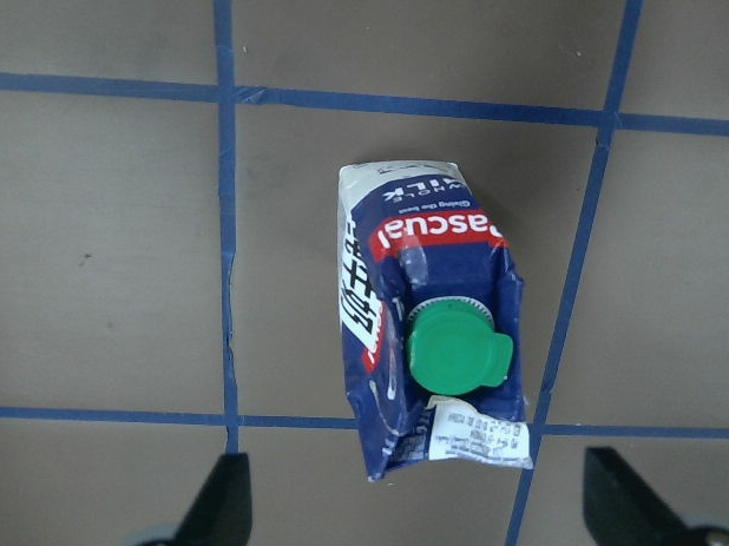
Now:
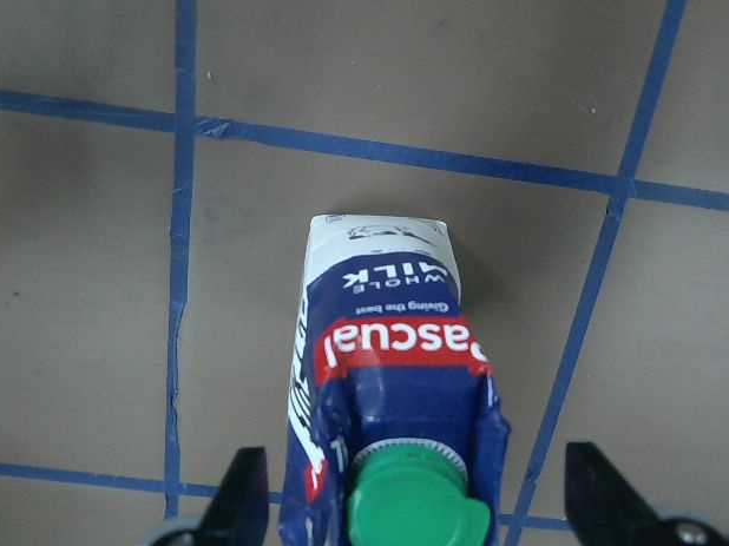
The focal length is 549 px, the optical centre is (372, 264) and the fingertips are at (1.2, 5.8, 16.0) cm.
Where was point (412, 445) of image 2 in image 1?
[451, 300]
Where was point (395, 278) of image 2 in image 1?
[425, 189]
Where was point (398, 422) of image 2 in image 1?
[439, 285]
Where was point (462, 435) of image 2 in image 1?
[488, 291]
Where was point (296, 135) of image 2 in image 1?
[322, 95]
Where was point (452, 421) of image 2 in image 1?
[479, 281]
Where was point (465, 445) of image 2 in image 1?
[490, 298]
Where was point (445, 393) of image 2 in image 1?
[472, 261]
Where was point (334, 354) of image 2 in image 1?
[387, 240]
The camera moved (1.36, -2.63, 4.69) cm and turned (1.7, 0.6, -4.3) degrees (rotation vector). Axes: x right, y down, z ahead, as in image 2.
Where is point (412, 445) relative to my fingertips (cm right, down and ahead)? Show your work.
Same point in image 1: (451, 300)
Lens distortion: small
Without the rotation = (451, 300) rotated by (-1.7, -0.6, 4.3) degrees = (442, 322)
Shift in y = 322 - 445 = -123 px
Pixels from centre = 322 - 264 = 58 px
Depth = (focal length · move down - pixels from centre · move ahead) / shift = (549 · (-2.63) - 58 · 4.69) / (-123) = (-1443.87 - 272.02) / (-123) = -1715.89 / (-123) = 14.0 cm
Right of the camera = (x - centre x) · depth / focal length = (412 - 372) · 14.0 / 549 = 1.0 cm
Down from the camera = (y - centre y) · depth / focal length = (445 - 264) · 14.0 / 549 = 4.6 cm
Offset = (right, down, depth) - fingertips = (1.0, 4.6, 14.0) - (1.2, 5.8, 16.0) = (-0.2, -1.2, -2.0) cm
Is that point where the fingertips would close? maybe
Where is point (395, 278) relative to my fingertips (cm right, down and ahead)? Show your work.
Same point in image 1: (425, 189)
Lens distortion: small
Without the rotation = (425, 189) rotated by (-1.7, -0.6, 4.3) degrees = (424, 210)
Shift in y = 210 - 278 = -68 px
Pixels from centre = 210 - 264 = -54 px
Depth = (focal length · move down - pixels from centre · move ahead) / shift = (549 · (-2.63) - (-54) · 4.69) / (-68) = (-1443.87 - (-253.26)) / (-68) = -1190.61 / (-68) = 17.5 cm
Right of the camera = (x - centre x) · depth / focal length = (395 - 372) · 17.5 / 549 = 0.7 cm
Down from the camera = (y - centre y) · depth / focal length = (278 - 264) · 17.5 / 549 = 0.4 cm
Offset = (right, down, depth) - fingertips = (0.7, 0.4, 17.5) - (1.2, 5.8, 16.0) = (-0.5, -5.4, 1.5) cm
Is that point where the fingertips would close? no
